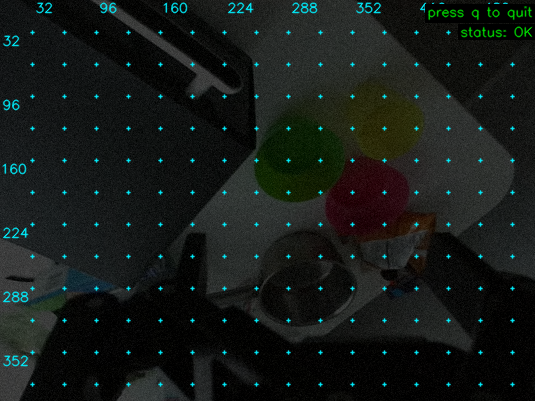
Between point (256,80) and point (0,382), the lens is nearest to point (256,80).
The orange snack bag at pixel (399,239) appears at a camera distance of twenty-five inches.
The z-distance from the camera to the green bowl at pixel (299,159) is twenty-three inches.
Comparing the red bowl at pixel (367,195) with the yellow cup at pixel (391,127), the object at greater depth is the red bowl.
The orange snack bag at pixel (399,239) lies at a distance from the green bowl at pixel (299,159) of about eight inches.
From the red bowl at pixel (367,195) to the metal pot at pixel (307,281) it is eight inches.
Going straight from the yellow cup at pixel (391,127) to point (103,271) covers fifteen inches.
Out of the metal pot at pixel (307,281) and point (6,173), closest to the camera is point (6,173).
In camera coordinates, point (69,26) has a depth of eleven inches.
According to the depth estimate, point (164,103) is twelve inches from the camera.
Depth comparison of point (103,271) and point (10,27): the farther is point (103,271).
